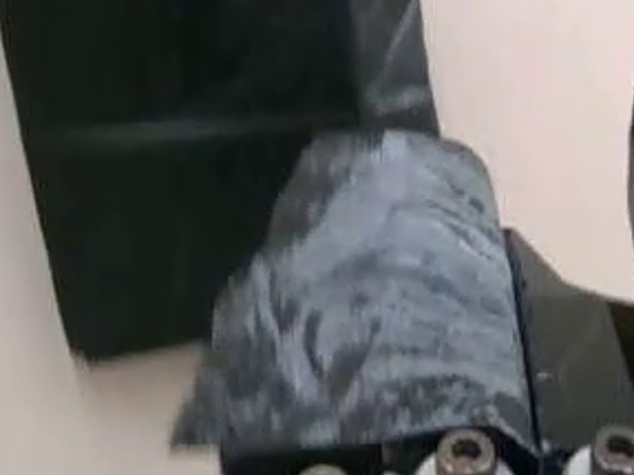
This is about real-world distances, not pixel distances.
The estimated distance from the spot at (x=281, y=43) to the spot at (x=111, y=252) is 15.3 cm.
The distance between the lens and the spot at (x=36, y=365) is 54.4 cm.
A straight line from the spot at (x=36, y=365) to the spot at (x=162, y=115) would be 17.3 cm long.
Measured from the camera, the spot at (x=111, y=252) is 49.9 cm away.
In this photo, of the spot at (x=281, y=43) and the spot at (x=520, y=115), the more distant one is the spot at (x=520, y=115).
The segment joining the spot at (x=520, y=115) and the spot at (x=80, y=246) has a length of 37.4 cm.
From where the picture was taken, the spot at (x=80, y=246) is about 49.7 cm away.
